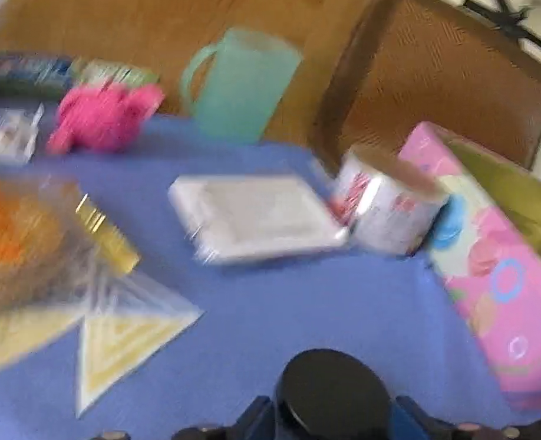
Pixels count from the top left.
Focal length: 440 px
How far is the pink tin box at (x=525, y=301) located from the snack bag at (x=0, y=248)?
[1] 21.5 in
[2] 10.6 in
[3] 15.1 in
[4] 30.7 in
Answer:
2
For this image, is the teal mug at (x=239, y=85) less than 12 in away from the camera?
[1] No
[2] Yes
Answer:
1
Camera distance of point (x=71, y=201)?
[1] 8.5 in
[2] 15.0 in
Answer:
1
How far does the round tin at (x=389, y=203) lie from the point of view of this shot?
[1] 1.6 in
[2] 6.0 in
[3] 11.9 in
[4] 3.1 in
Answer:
3
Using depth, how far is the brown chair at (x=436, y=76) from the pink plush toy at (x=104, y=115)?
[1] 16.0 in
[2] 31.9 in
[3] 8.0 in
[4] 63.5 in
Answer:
1
